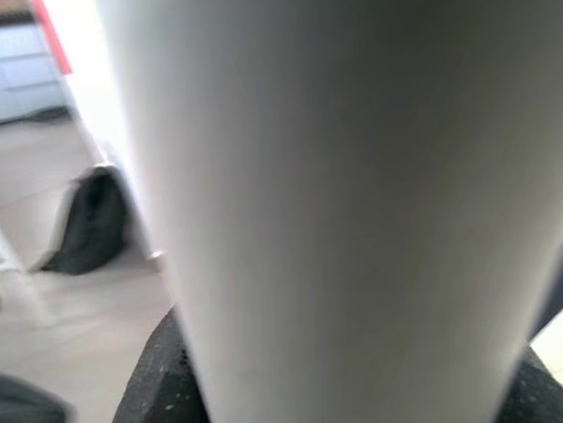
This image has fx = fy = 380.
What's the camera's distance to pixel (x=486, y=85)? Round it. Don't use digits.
Four centimetres
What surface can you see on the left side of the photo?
It is a pale grey floor, seen out of focus.
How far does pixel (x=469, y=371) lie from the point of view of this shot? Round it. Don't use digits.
Six centimetres
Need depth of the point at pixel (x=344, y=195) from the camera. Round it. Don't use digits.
Five centimetres
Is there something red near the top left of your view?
Yes, a red strip.
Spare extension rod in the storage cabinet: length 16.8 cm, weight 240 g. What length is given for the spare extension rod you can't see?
16.8 cm
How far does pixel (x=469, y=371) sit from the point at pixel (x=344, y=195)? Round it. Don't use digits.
Four centimetres
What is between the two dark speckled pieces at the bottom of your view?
A large, smooth grey-white object that tapers downward.
